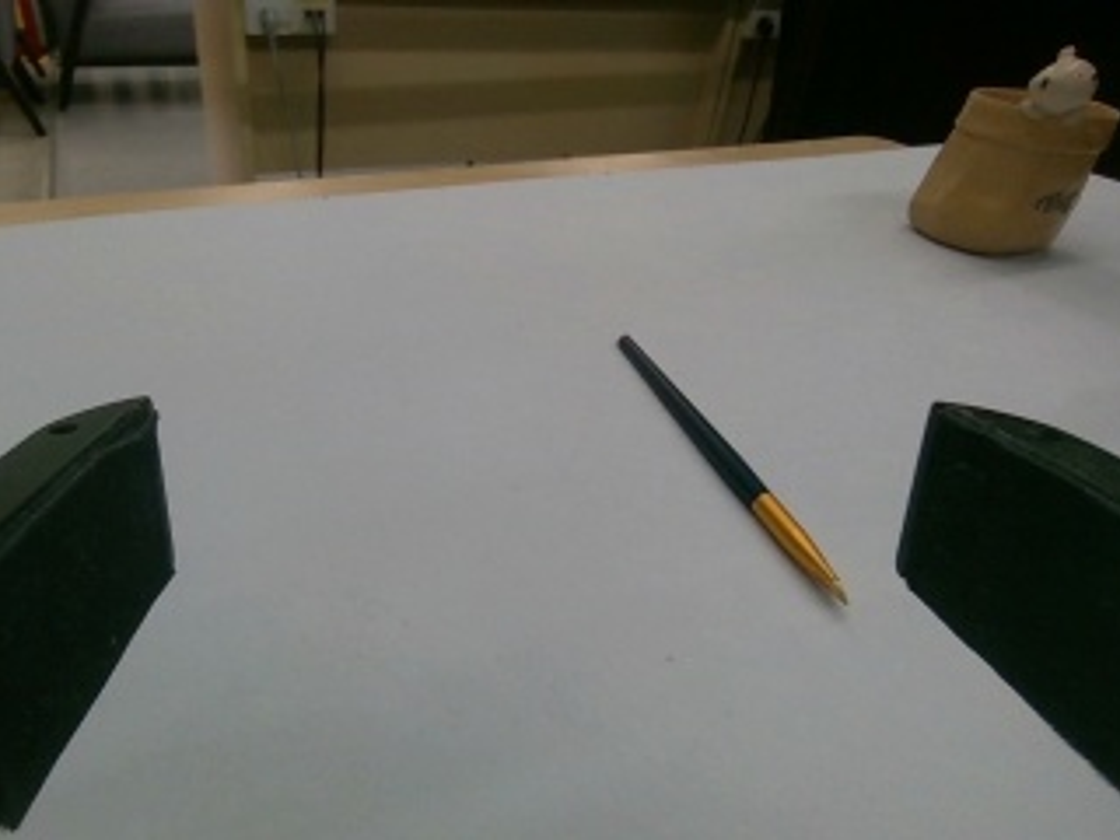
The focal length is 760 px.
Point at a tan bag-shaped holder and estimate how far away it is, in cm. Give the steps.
Location: (992, 201)
Endpoints: (954, 136), (1074, 202)
Apparent size = sqrt((1074 - 954)^2 + (202 - 136)^2) = 137 px
Real size ≈ 7.3 cm
Depth = focal length * real size / apparent size = 760 * 7.3 / 137 = 40.5 cm
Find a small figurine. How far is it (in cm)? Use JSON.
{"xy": [1058, 89], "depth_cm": 37.9}
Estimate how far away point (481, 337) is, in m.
0.317
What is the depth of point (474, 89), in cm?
169.1
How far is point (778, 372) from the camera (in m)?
0.307
